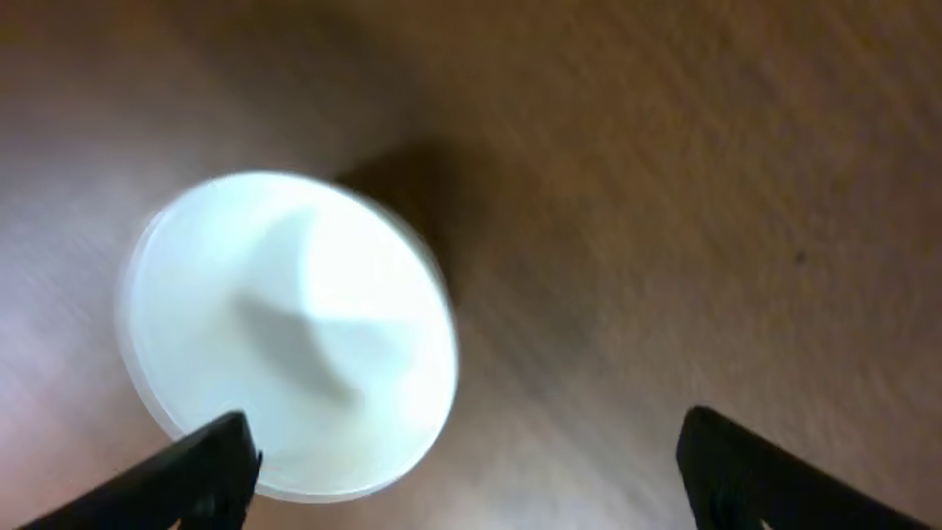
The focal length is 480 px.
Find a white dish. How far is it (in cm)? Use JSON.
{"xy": [287, 337], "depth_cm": 21.2}
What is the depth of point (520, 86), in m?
0.172
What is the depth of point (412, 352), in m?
0.205
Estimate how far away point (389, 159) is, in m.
0.186
